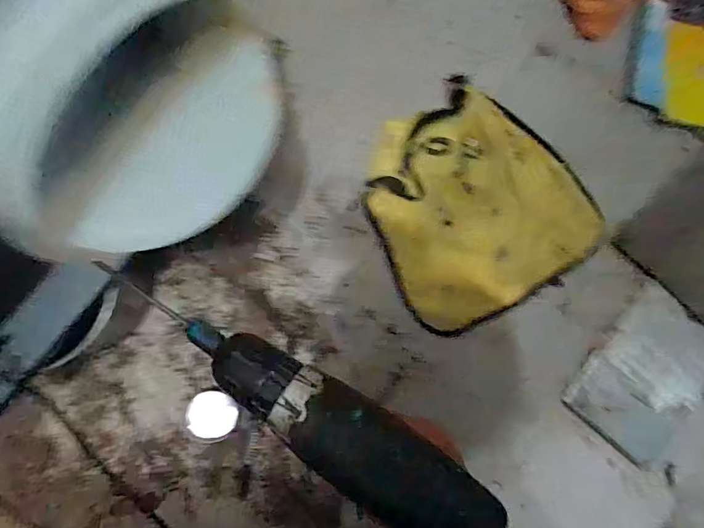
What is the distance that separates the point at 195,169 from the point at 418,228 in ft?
1.046

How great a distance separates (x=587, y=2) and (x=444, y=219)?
346 millimetres

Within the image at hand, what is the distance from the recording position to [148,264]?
0.506m

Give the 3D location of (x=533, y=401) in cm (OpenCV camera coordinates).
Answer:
(21.7, 16.4, 54.5)

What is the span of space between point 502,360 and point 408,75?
0.372 m

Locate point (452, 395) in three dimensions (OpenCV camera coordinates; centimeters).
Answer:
(12.3, 16.0, 55.8)

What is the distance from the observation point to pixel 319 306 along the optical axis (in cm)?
53.8

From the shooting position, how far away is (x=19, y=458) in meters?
0.479

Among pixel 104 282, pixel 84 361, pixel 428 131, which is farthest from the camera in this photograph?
pixel 428 131

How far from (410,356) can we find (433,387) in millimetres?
56

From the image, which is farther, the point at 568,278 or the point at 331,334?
the point at 568,278

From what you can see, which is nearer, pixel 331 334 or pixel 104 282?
pixel 104 282

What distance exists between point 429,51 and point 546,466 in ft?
1.747

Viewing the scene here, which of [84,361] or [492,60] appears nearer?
[84,361]

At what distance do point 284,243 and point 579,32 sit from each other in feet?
1.589

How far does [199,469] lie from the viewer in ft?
1.675

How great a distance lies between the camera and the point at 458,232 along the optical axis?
1.809ft

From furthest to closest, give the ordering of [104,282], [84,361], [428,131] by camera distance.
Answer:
[428,131] → [84,361] → [104,282]

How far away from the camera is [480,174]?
562mm

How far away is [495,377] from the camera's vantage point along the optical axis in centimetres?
55.3

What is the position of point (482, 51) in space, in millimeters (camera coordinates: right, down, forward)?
(171, -279, 600)

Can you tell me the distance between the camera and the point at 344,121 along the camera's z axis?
56.5cm

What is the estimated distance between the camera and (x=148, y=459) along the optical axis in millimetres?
507
